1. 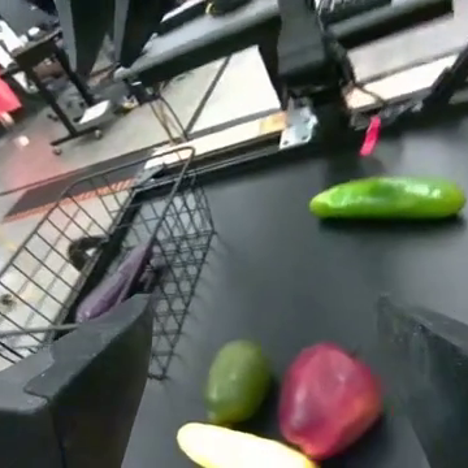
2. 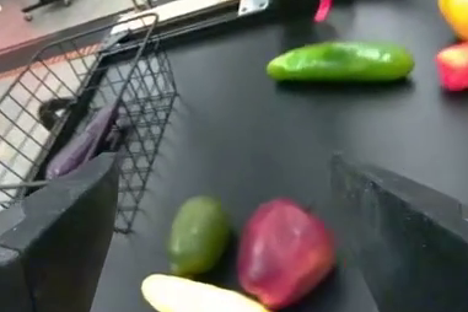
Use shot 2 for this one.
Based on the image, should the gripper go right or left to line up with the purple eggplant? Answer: left
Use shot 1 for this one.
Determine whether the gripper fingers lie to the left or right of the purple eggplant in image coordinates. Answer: right
